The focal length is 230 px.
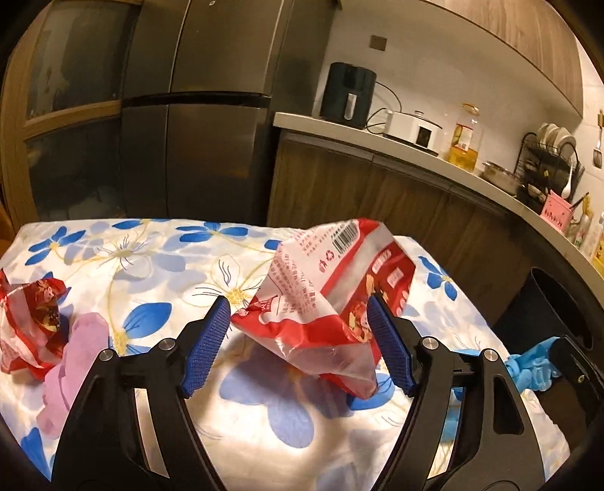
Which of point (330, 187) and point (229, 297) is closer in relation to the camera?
point (229, 297)

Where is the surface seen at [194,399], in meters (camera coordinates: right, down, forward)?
(-0.068, 0.103, 0.111)

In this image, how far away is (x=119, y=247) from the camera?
21.5 cm

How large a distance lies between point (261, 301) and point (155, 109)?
87.4 centimetres

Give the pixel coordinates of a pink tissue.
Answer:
(72, 363)

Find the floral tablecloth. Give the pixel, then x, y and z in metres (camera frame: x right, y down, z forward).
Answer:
[151,257], at (-0.161, 0.018, 0.214)

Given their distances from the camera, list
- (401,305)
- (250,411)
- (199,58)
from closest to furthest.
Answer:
(250,411) → (401,305) → (199,58)

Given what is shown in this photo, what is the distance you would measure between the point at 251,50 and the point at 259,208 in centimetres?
55.0

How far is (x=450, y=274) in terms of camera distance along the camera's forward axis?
2.589ft

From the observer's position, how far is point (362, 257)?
6.99 inches

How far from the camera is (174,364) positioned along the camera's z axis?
2.49 inches

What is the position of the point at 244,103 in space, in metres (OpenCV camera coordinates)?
(-0.161, -0.398, 0.572)

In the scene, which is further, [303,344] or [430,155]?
[430,155]

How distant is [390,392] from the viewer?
0.458 ft

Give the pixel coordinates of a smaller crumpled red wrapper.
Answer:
(26, 325)

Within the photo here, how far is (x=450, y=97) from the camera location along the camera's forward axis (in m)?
0.88

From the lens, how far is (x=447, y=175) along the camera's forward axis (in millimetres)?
620

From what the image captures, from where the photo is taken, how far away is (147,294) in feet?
0.57

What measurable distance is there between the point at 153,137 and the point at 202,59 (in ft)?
1.15

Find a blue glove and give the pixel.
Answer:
(532, 370)

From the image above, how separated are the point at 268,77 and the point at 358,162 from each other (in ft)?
1.28
